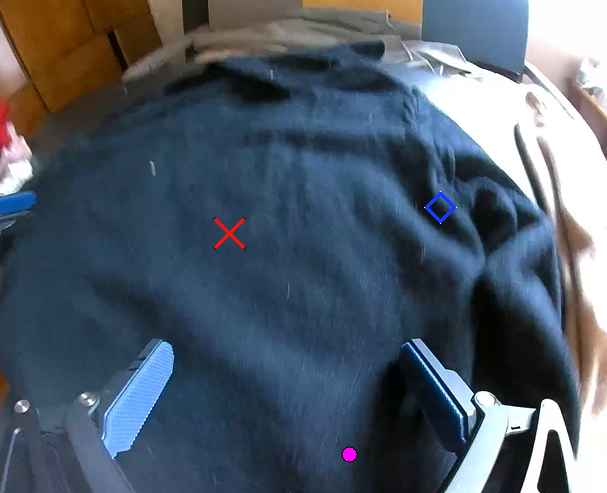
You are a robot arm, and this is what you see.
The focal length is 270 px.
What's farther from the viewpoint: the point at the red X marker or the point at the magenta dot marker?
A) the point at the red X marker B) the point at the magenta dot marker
A) the point at the red X marker
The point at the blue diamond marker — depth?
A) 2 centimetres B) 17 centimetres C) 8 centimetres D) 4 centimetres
B) 17 centimetres
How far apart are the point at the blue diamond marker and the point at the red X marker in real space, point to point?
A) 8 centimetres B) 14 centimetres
B) 14 centimetres
